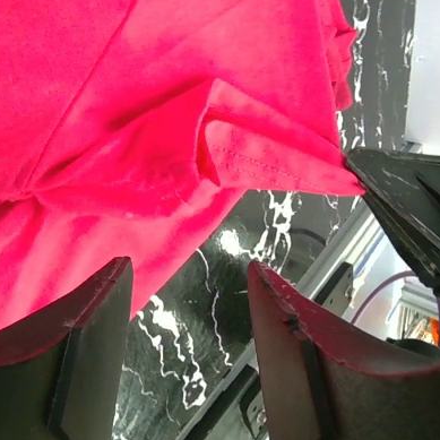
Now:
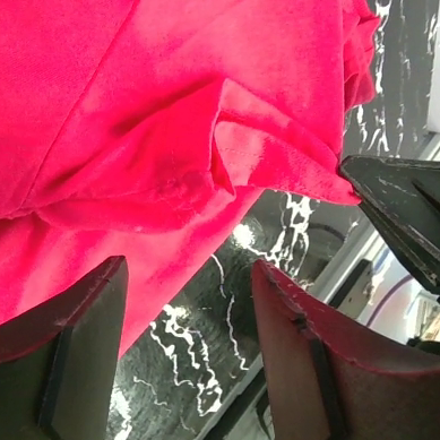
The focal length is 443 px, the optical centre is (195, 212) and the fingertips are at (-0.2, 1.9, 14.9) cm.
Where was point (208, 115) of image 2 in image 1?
[198, 111]
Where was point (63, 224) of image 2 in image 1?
[61, 209]
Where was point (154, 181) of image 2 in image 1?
[144, 172]
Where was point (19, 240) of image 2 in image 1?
[19, 222]
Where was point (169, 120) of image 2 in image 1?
[161, 116]
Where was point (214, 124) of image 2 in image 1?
[202, 119]
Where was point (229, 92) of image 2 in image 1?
[221, 91]
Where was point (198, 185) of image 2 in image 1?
[184, 175]
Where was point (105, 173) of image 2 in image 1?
[100, 163]
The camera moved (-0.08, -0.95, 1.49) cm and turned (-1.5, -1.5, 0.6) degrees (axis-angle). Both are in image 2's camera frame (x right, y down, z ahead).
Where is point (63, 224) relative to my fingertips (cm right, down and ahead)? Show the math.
Same point in image 1: (61, 209)
Lens distortion: small
Corrected for the turn = (61, 209) rotated by (1.5, 1.5, -0.6) degrees = (73, 199)
Parallax in y = 199 - 224 = -25 px
Pixels from centre = 199 - 212 = -13 px
Depth = (focal length * move down - pixels from centre * move ahead) / parallax = (443 * (-0.95) - (-13) * 1.49) / (-25) = (-420.85 - (-19.37)) / (-25) = -401.48 / (-25) = 16.1 cm
Right of the camera = (x - centre x) * depth / focal length = (63 - 195) * 16.1 / 443 = -4.8 cm
Down from the camera = (y - centre y) * depth / focal length = (224 - 212) * 16.1 / 443 = 0.4 cm
Offset = (right, down, depth) - fingertips = (-4.8, 0.4, 16.1) - (-0.2, 1.9, 14.9) = (-4.6, -1.5, 1.2) cm
Would the fingertips close on that exact spot? no
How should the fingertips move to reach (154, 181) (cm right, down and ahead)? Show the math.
Same point in image 1: (144, 172)
Lens distortion: small
Corrected for the turn = (144, 172) rotated by (1.5, 1.5, -0.6) degrees = (155, 161)
Parallax in y = 161 - 181 = -20 px
Pixels from centre = 161 - 212 = -51 px
Depth = (focal length * move down - pixels from centre * move ahead) / parallax = (443 * (-0.95) - (-51) * 1.49) / (-20) = (-420.85 - (-75.99)) / (-20) = -344.86 / (-20) = 17.2 cm
Right of the camera = (x - centre x) * depth / focal length = (154 - 195) * 17.2 / 443 = -1.6 cm
Down from the camera = (y - centre y) * depth / focal length = (181 - 212) * 17.2 / 443 = -1.2 cm
Offset = (right, down, depth) - fingertips = (-1.6, -1.2, 17.2) - (-0.2, 1.9, 14.9) = (-1.4, -3.1, 2.3) cm
Would the fingertips close on that exact spot? no
